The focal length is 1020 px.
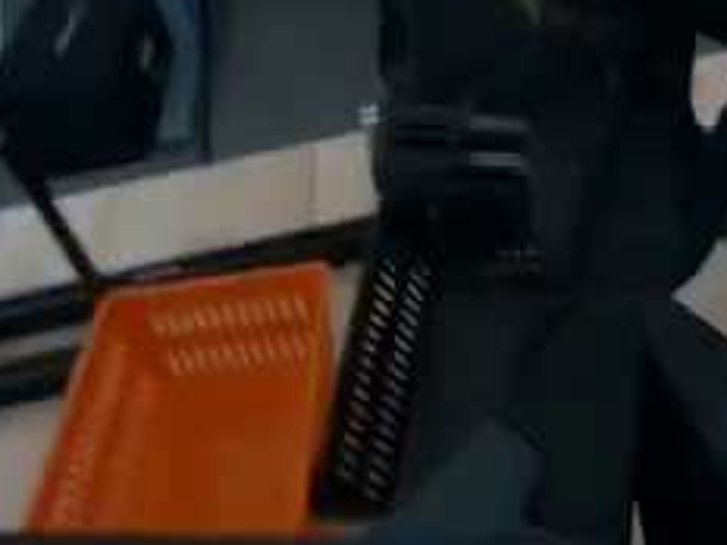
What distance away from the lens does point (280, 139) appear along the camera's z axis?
2265 millimetres

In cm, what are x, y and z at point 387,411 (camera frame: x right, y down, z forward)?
(1.2, 5.9, 44.9)

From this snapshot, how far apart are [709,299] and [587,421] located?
1.452ft

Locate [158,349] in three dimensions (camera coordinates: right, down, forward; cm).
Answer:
(-9.7, 3.6, 53.0)

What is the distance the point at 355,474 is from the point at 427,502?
1.168ft

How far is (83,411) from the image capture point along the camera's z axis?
1.589 feet

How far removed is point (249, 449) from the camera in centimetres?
52.4

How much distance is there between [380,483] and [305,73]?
2.100m

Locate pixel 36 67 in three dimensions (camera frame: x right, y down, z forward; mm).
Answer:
(-700, -453, 2340)

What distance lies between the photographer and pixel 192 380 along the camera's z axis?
0.537 metres

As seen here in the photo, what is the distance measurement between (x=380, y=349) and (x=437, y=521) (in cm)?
40.4

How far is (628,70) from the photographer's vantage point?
0.327 metres

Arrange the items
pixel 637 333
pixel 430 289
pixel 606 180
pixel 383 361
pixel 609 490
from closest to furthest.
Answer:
pixel 609 490, pixel 637 333, pixel 606 180, pixel 383 361, pixel 430 289

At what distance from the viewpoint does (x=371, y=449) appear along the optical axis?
1.406 ft

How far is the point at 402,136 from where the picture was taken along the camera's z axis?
0.397m

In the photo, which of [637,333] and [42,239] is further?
[42,239]

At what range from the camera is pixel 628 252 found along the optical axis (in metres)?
0.325

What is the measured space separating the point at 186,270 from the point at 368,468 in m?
0.271

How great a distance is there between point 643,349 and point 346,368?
14.38 inches

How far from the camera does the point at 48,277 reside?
0.687m

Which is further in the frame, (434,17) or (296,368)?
(296,368)

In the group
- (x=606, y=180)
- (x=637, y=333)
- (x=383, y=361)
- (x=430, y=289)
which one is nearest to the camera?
(x=637, y=333)
